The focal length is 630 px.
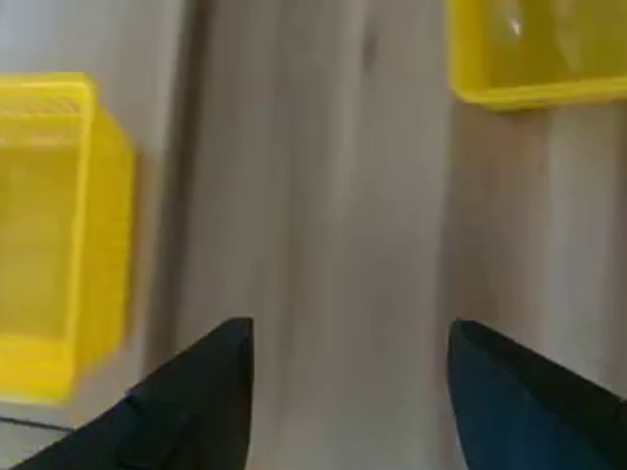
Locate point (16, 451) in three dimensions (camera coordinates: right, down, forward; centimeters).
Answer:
(-15.6, 11.3, 32.4)

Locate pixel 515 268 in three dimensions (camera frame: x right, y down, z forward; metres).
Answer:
(0.090, 0.015, 0.281)

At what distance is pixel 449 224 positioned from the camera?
289 millimetres

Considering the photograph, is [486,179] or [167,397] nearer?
[167,397]

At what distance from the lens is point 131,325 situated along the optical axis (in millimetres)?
268

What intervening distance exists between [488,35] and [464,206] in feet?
0.27

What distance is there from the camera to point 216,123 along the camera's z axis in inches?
12.55

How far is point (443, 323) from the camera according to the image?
0.28 m

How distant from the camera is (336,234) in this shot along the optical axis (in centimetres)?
30.0

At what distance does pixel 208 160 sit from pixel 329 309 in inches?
3.81

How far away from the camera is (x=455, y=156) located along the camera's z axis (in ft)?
0.96

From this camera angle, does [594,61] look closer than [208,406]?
No

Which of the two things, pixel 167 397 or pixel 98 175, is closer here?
pixel 167 397

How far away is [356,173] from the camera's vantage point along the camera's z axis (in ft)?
0.99

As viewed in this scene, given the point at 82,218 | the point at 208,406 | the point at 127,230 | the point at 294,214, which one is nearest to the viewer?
the point at 208,406

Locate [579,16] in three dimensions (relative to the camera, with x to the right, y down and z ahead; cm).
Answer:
(12.0, -9.9, 28.6)

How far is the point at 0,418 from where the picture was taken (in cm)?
32.7

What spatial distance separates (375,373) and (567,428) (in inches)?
8.84

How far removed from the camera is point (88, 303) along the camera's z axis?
22.7 centimetres

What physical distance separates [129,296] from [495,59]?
197 mm

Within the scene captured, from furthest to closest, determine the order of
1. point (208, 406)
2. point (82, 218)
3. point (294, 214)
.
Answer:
point (294, 214) > point (82, 218) > point (208, 406)

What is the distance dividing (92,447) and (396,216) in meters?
0.24

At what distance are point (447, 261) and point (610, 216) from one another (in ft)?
0.24
